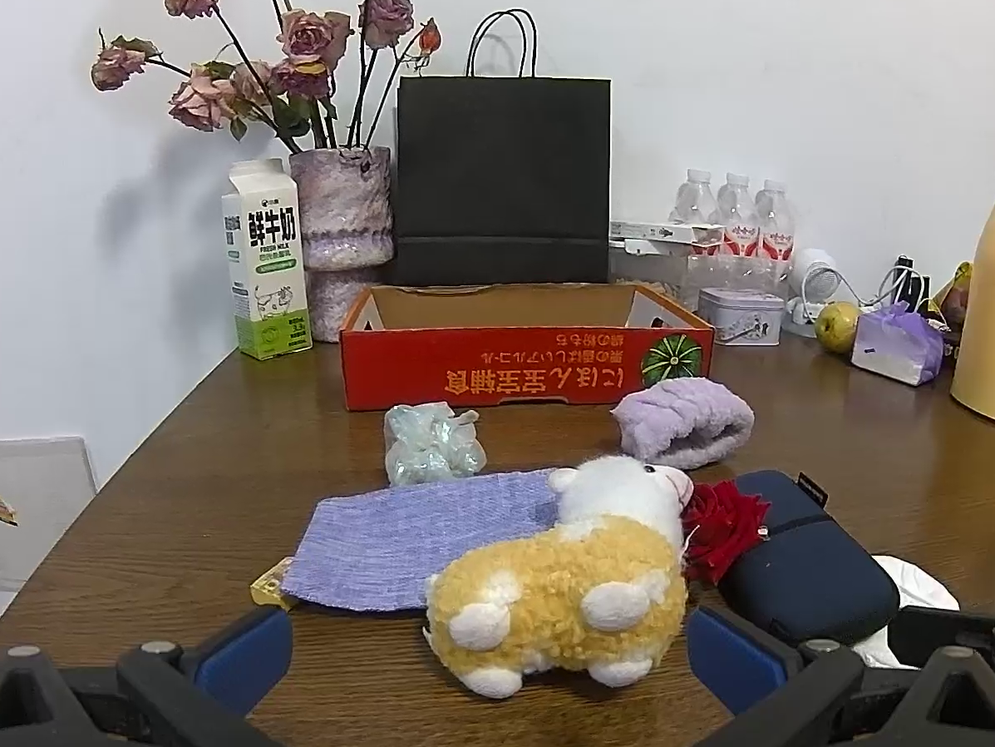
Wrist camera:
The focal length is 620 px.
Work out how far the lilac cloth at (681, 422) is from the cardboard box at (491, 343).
0.181 m

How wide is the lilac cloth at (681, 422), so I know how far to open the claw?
0.063 m

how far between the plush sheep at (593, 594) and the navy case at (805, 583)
0.121 m

